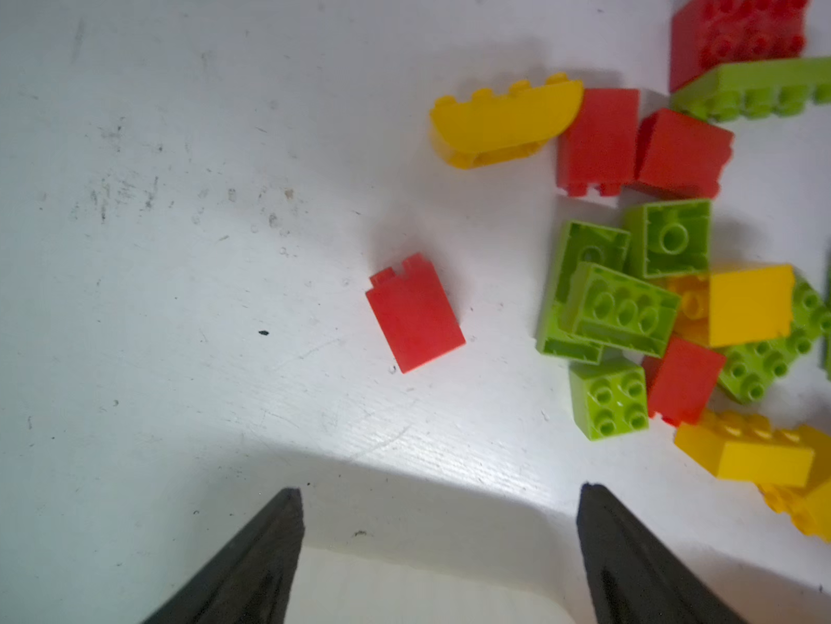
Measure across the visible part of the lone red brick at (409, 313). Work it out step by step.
True size ≈ 3.2 cm
Endpoints: (380, 327), (446, 296)
Size in pixels = √((446 - 380)² + (327 - 296)²) = 73 px
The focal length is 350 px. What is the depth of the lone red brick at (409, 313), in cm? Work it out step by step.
Distance from the camera = focal length × true size / size in pixels = 350 × 3.2 / 73 = 15.3 cm
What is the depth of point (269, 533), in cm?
7.7
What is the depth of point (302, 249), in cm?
17.7
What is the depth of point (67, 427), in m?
0.186
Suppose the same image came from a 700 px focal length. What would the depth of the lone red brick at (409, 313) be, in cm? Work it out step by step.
Distance from the camera = focal length × true size / size in pixels = 700 × 3.2 / 73 = 30.7 cm
